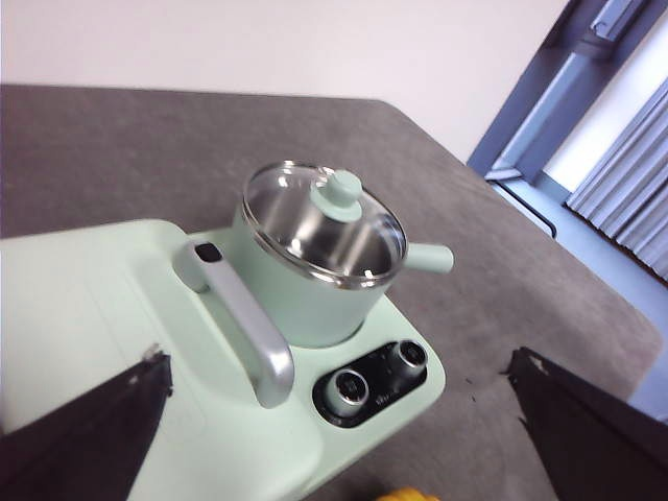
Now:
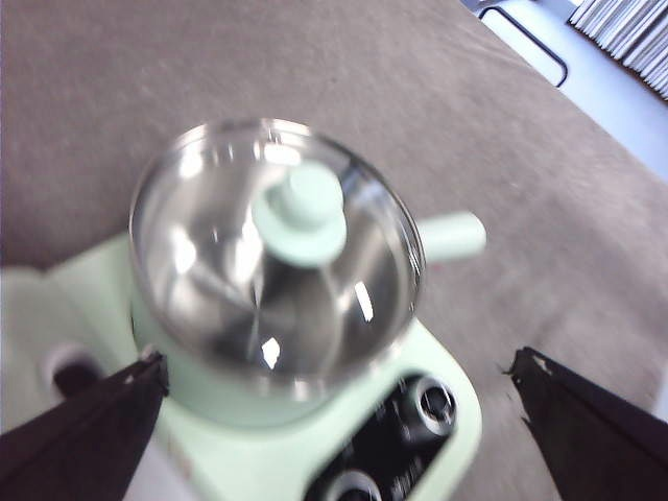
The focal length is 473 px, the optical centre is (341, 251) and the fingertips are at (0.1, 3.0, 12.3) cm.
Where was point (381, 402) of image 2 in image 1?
[373, 350]
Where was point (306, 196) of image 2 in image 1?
[343, 182]
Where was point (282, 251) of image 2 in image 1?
[325, 212]
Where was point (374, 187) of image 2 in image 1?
[380, 208]
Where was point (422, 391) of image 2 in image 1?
[402, 345]
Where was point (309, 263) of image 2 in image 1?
[340, 220]
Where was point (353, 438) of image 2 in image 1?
[352, 362]
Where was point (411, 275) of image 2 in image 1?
[399, 250]
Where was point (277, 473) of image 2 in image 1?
[300, 365]
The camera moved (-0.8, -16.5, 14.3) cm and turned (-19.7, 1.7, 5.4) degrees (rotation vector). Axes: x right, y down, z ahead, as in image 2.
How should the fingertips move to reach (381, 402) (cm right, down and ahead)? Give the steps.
In image 1: (373, 350)
Lens distortion: small
Corrected for the turn = (373, 350) rotated by (19.7, -1.7, -5.4) degrees = (360, 183)
Disparity in y = 183 - 402 = -219 px
Pixels from centre = 183 - 251 = -68 px
Depth = (focal length * move down - pixels from centre * move ahead) / disparity = (473 * (-16.5) - (-68) * 14.3) / (-219) = (-7804.5 - (-972.4)) / (-219) = -6832.1 / (-219) = 31.2 cm
Right of the camera = (x - centre x) * depth / focal length = (381 - 341) * 31.2 / 473 = 2.6 cm
Down from the camera = (y - centre y) * depth / focal length = (402 - 251) * 31.2 / 473 = 10.0 cm
From the fingertips = (right, down, depth) - fingertips = (2.6, 10.0, 31.2) - (0.1, 3.0, 12.3) = (2.5, 7.0, 18.9) cm
Would the fingertips close on that exact spot? no
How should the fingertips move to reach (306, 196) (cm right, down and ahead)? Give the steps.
In image 1: (343, 182)
Lens distortion: small
Corrected for the turn = (343, 182) rotated by (19.7, -1.7, -5.4) degrees = (313, 1)
Disparity in y = 1 - 196 = -195 px
Pixels from centre = 1 - 251 = -250 px
Depth = (focal length * move down - pixels from centre * move ahead) / disparity = (473 * (-16.5) - (-250) * 14.3) / (-195) = (-7804.5 - (-3575)) / (-195) = -4229.5 / (-195) = 21.7 cm
Right of the camera = (x - centre x) * depth / focal length = (306 - 341) * 21.7 / 473 = -1.6 cm
Down from the camera = (y - centre y) * depth / focal length = (196 - 251) * 21.7 / 473 = -2.5 cm
From the fingertips = (right, down, depth) - fingertips = (-1.6, -2.5, 21.7) - (0.1, 3.0, 12.3) = (-1.7, -5.5, 9.4) cm
Would the fingertips close on that exact spot? no
